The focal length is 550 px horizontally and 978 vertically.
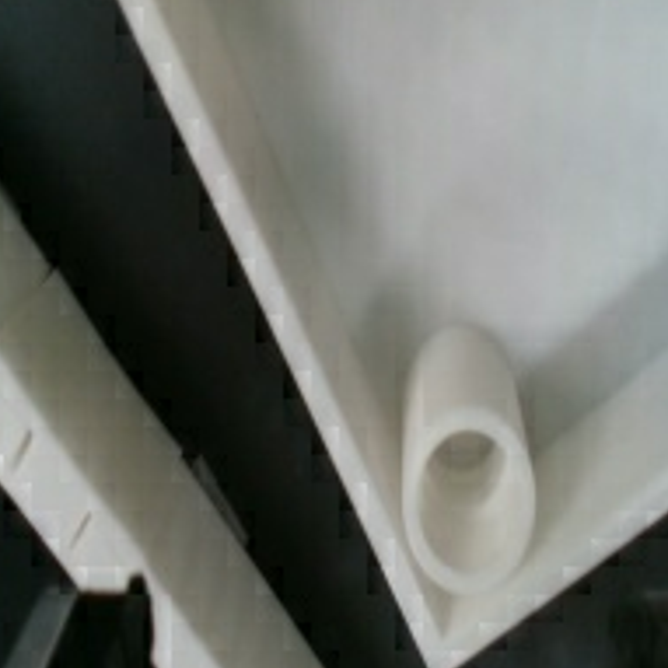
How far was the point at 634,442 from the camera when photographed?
0.465 feet

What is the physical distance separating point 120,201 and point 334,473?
0.259 ft

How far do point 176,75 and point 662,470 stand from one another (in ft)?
0.41

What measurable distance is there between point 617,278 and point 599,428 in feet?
0.08

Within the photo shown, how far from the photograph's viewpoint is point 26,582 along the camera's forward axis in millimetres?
206

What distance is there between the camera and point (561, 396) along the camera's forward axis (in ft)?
0.51

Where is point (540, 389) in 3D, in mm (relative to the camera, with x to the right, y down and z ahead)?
(59, 9, 157)

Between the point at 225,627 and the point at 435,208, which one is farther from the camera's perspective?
the point at 225,627

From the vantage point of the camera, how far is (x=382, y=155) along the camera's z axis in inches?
5.73

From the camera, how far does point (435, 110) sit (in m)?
0.14

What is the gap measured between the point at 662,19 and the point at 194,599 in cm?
15.2

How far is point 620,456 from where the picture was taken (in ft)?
0.47

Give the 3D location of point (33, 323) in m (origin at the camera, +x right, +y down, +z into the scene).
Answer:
(-0.085, -0.002, 0.158)

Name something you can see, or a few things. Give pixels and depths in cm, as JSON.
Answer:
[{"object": "equally white round corner socket", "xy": [473, 459], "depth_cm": 16.5}]

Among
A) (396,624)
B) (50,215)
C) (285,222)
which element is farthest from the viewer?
(396,624)

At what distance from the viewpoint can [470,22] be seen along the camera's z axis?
0.14 m

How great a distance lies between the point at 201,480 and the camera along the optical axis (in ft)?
0.60

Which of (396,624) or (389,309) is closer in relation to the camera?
(389,309)
